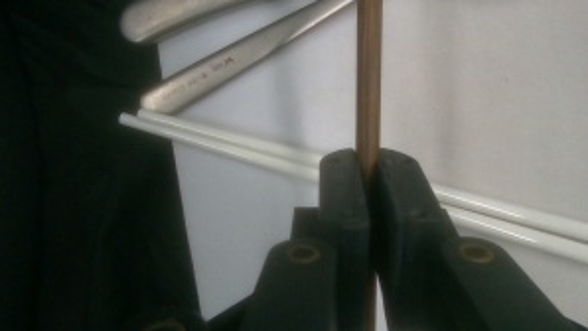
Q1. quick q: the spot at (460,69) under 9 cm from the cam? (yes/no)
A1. no

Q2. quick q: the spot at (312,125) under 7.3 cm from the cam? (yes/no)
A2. no

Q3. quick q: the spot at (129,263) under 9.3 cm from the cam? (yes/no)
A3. no

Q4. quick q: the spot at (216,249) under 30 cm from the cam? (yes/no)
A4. yes

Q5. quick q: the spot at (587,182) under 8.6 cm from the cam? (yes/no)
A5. no

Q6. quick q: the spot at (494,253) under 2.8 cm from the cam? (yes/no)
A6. no

